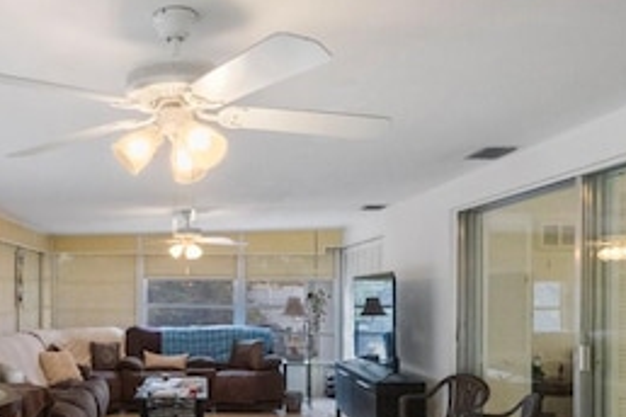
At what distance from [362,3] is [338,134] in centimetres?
45

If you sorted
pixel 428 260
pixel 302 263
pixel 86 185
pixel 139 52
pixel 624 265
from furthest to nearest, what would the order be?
pixel 302 263, pixel 428 260, pixel 86 185, pixel 624 265, pixel 139 52

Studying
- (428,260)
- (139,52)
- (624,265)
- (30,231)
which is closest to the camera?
(139,52)

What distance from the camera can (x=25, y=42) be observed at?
213 centimetres

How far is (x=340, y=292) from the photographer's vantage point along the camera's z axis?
28.7 feet

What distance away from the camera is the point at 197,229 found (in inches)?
297

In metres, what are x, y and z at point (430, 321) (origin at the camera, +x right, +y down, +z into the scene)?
(0.99, 1.06, 5.69)

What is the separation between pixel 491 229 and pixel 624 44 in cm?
256

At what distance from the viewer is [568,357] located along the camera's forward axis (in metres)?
3.89

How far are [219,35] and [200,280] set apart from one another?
22.5ft

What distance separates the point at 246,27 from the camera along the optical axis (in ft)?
7.12

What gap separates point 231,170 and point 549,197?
2.08 metres

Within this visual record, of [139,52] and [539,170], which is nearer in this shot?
[139,52]

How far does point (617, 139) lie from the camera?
3543mm

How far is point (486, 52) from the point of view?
8.51 feet

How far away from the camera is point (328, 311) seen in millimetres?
8827

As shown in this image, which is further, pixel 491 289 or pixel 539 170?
pixel 491 289

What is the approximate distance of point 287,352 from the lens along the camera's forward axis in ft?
28.4

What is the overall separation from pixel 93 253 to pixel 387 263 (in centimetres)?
428

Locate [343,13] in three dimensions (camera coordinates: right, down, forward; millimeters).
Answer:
(62, -598, 2146)

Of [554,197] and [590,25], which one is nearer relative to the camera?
[590,25]

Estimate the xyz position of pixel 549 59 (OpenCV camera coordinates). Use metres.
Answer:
(0.86, -0.53, 2.73)

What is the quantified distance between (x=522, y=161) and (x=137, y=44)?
293 centimetres
